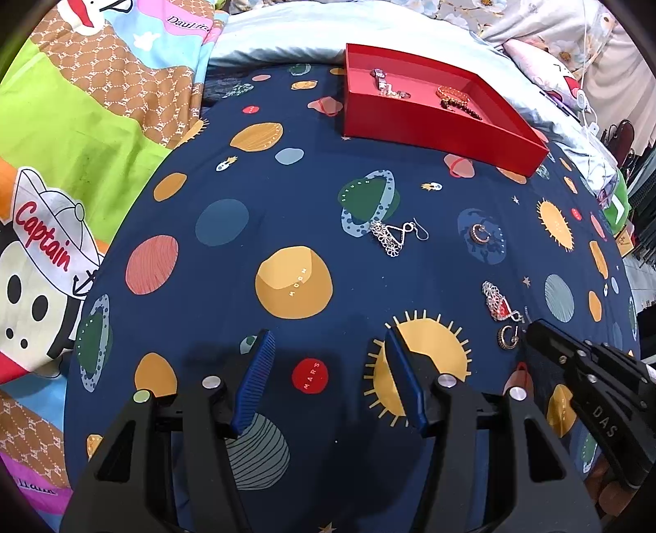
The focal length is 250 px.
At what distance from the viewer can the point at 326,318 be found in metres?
0.141

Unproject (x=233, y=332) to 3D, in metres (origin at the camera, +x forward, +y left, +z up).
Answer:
(0.133, 0.053, -0.037)

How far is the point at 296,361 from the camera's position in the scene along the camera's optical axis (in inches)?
5.06

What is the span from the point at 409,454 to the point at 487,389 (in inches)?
2.52

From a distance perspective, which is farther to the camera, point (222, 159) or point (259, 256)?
point (222, 159)

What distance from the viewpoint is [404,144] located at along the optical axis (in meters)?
0.221

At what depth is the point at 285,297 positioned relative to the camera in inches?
5.71

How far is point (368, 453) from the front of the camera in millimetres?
106

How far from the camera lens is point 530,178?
22.7cm

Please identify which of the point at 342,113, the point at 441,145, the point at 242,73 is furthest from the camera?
the point at 242,73

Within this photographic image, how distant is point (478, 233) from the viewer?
17.8 centimetres

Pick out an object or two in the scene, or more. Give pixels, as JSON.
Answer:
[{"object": "beaded bracelet", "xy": [455, 95]}]

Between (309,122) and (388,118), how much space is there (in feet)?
0.271

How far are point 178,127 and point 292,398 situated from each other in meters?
0.338

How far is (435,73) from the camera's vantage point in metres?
0.310

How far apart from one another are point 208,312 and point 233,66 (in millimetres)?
429

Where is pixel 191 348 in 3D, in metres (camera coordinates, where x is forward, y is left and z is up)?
(0.126, 0.079, -0.048)

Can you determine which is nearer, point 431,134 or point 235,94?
point 431,134
